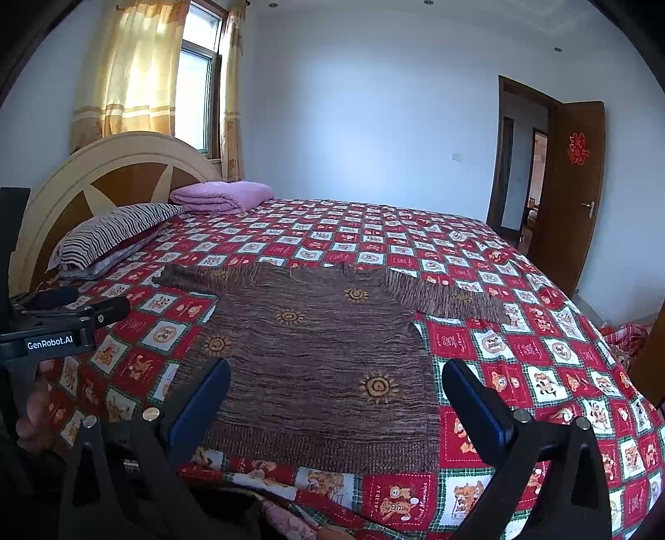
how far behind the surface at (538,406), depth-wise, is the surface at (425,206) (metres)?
2.01 metres
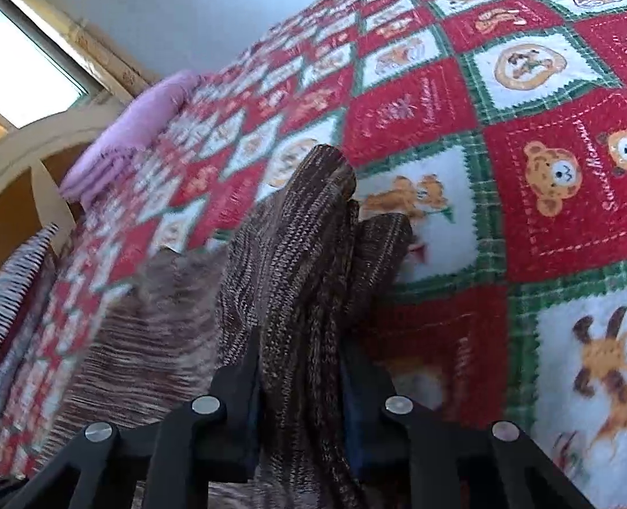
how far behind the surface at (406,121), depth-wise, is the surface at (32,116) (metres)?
0.93 metres
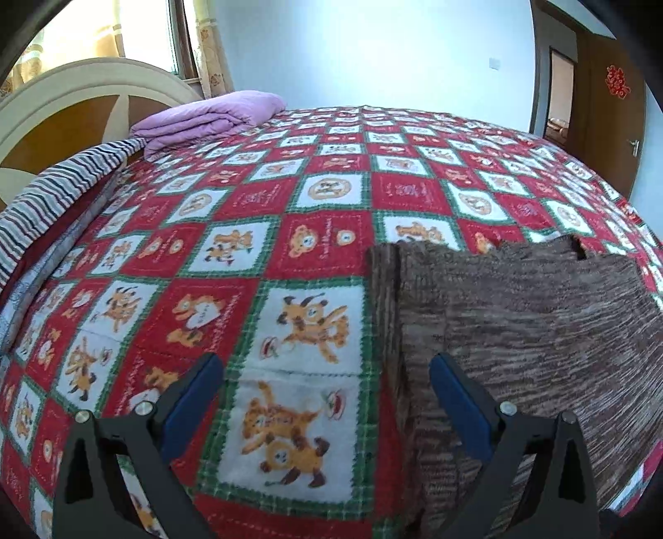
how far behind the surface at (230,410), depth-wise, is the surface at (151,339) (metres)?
0.04 metres
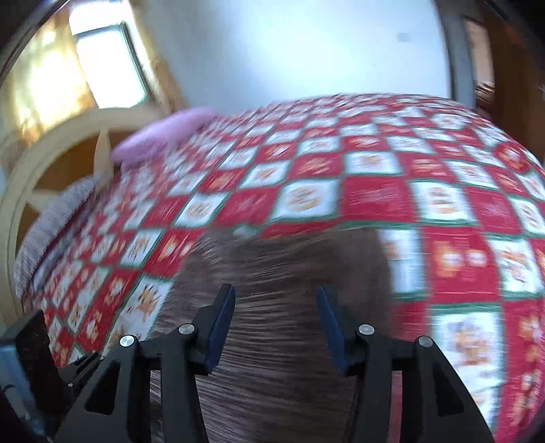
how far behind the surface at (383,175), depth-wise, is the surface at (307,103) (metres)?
0.54 metres
